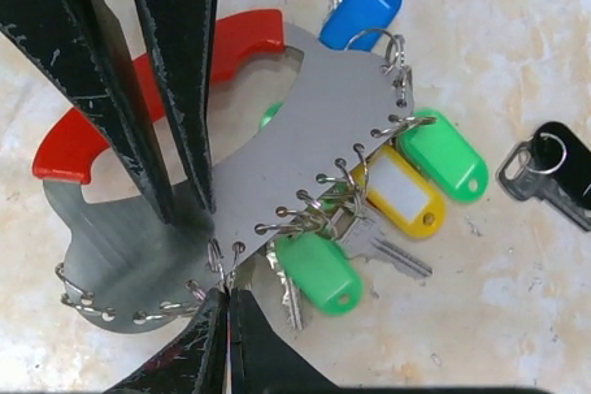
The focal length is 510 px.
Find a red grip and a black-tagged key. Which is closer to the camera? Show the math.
Red grip: pixel (73, 142), depth: about 17.9 cm
Black-tagged key: pixel (561, 155), depth: about 22.3 cm
Compare the depths: 17.9 < 22.3
Closer to the camera: red grip
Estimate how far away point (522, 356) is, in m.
0.232
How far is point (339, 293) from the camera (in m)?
0.216
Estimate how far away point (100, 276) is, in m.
0.166
